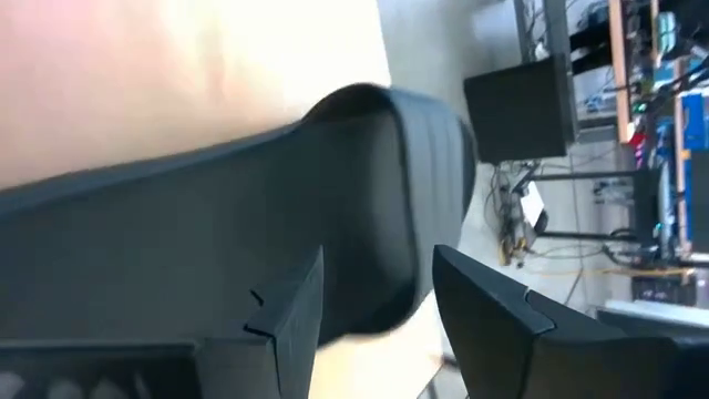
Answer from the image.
To line the gripper up with the slide near (222, 255), it needs to move 11.6 cm to the left.
